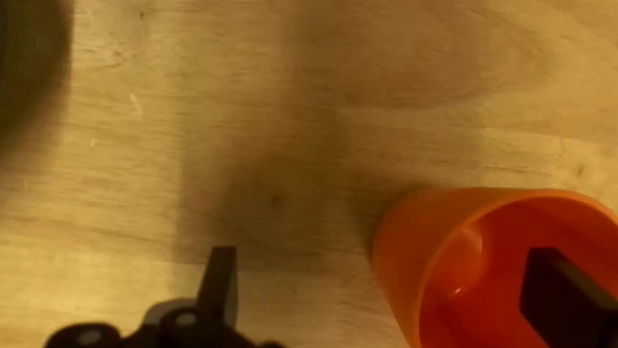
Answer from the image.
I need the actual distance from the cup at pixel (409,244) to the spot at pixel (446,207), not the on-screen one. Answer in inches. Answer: 0.8 inches
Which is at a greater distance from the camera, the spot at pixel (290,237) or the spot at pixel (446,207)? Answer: the spot at pixel (290,237)
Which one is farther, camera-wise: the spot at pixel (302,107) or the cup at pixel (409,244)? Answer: the spot at pixel (302,107)
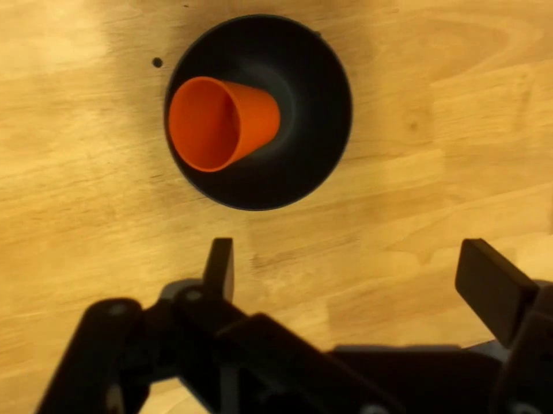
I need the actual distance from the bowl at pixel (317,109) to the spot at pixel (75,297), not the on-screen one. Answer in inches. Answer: 13.1 inches
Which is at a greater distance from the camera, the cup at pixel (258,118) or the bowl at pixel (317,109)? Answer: the bowl
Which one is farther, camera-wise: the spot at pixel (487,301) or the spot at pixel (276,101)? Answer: the spot at pixel (276,101)
